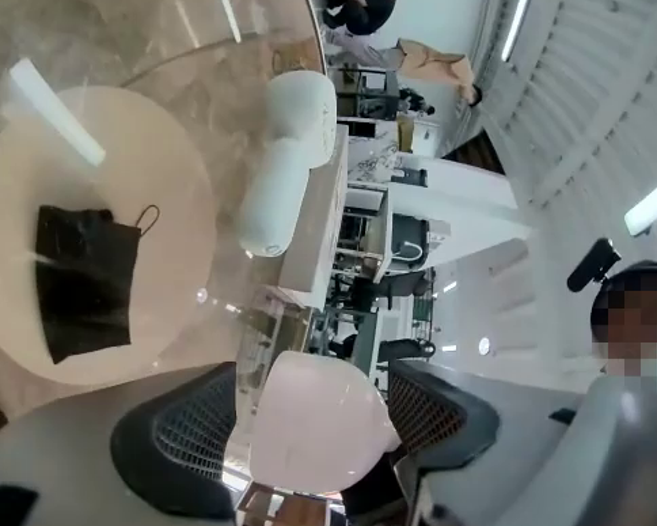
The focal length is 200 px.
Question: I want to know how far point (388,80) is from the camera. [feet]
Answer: 8.4 feet, roughly.

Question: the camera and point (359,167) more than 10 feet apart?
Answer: no

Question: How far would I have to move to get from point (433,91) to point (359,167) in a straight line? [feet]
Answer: Around 12.8 feet.

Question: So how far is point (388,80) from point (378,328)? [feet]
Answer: approx 11.8 feet

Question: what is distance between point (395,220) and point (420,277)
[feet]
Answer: Roughly 2.2 feet in a straight line.

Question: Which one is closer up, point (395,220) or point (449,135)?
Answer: Point (395,220) is closer.

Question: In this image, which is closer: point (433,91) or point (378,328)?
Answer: Point (378,328), I think.

